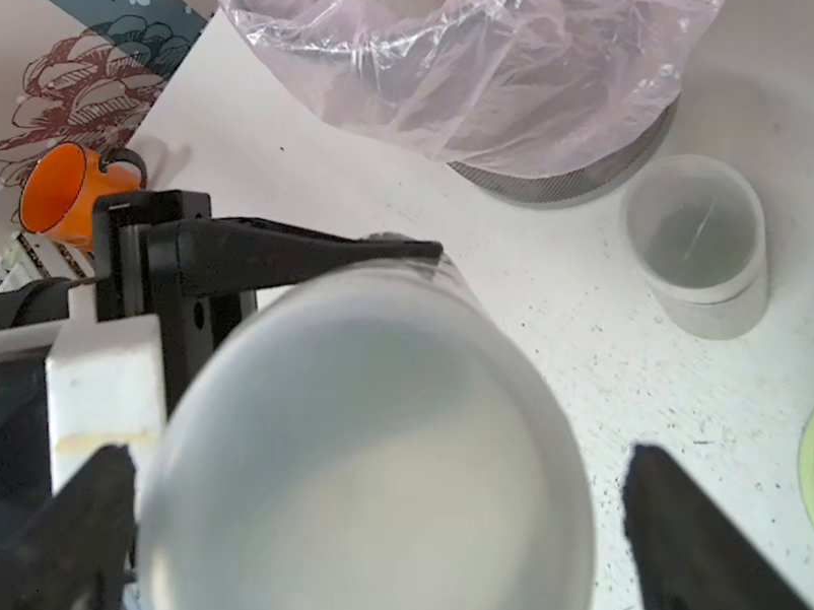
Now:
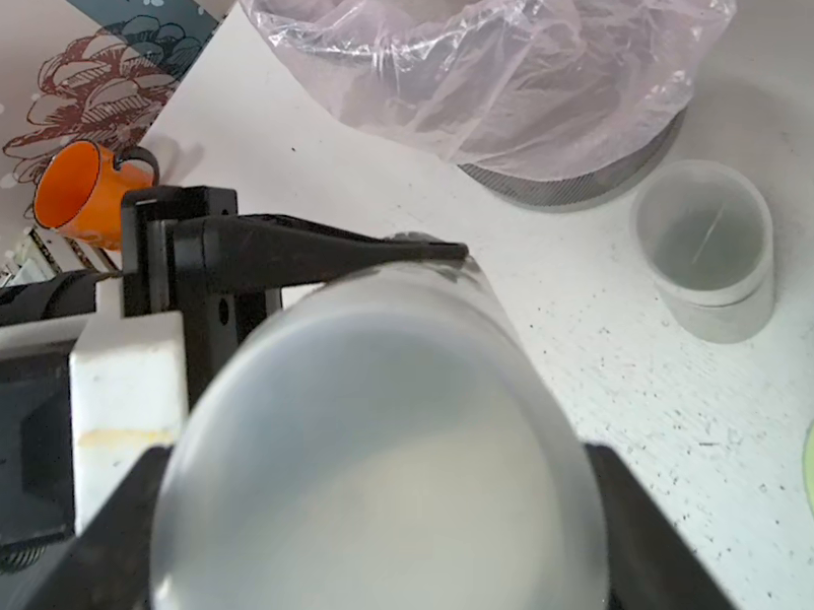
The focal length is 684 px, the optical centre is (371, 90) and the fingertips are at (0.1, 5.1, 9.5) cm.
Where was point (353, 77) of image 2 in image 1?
[334, 75]
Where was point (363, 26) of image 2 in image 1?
[342, 23]
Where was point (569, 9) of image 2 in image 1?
[553, 2]
